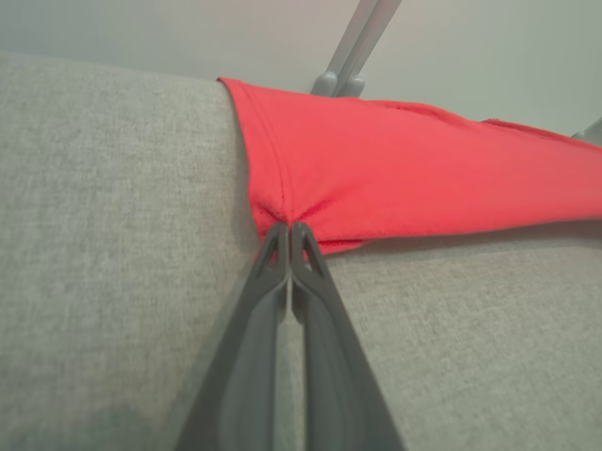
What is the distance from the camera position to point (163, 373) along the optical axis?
84 mm

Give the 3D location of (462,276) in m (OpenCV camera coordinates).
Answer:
(0.077, 0.024, 0.152)

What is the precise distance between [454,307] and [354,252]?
0.164ft

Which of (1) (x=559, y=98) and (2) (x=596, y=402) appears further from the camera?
(1) (x=559, y=98)

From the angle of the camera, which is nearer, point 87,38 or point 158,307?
point 158,307

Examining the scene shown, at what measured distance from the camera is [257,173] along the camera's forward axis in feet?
0.424

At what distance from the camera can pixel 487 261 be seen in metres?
0.166

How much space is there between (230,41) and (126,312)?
0.447 metres

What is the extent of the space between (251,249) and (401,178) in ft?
0.263

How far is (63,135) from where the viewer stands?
0.115m

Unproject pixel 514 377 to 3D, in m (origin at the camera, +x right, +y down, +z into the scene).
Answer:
(0.087, 0.062, 0.129)

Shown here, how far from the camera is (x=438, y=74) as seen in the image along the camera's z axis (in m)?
0.612

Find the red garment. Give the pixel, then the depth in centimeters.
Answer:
(411, 181), 14.8 centimeters

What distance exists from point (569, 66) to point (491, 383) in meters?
0.905

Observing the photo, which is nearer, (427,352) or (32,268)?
(32,268)

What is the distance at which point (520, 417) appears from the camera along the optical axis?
0.394ft

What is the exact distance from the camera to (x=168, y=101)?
152mm

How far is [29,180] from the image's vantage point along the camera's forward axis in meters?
0.099
